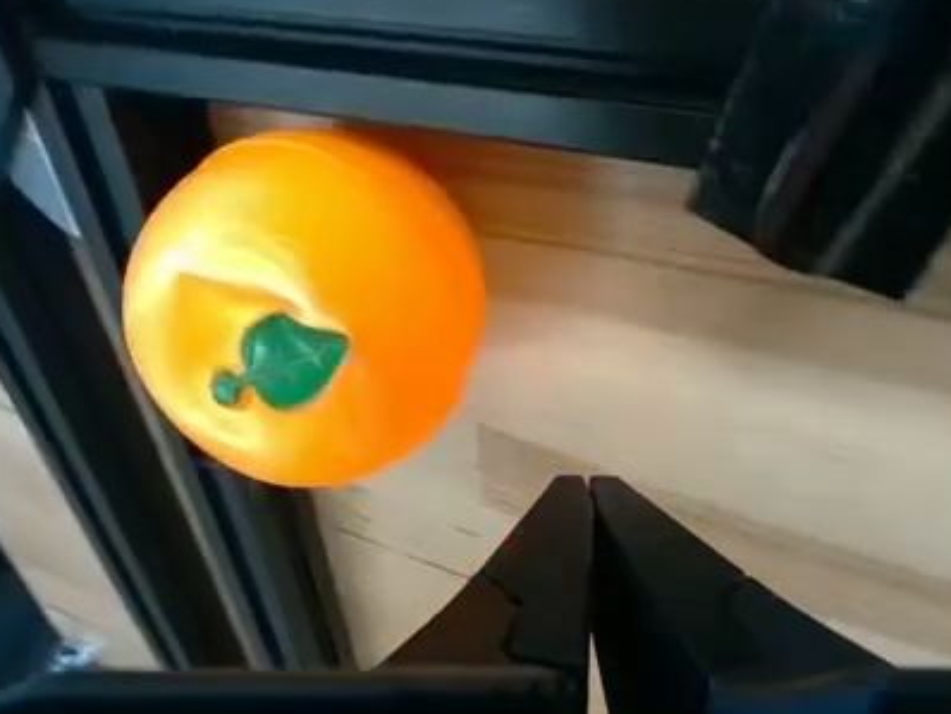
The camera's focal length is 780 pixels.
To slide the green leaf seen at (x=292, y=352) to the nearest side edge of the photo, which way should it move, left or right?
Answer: left
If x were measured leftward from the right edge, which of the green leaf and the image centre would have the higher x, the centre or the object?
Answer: the object
